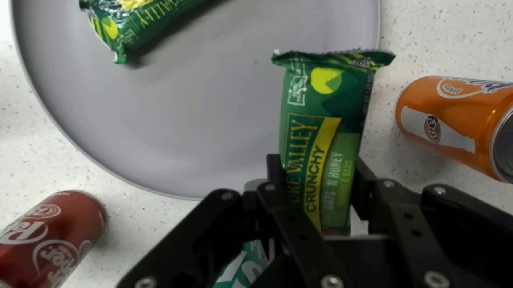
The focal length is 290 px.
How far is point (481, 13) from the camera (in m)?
0.24
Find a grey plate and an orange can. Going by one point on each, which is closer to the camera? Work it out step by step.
Grey plate: at (170, 120), depth ≈ 24.2 cm
Orange can: at (453, 109), depth ≈ 18.5 cm
Comparison: 18.5 < 24.2
Answer: orange can
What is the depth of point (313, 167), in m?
0.14
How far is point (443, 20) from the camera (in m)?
0.24
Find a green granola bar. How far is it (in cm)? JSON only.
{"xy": [330, 77], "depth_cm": 12.6}
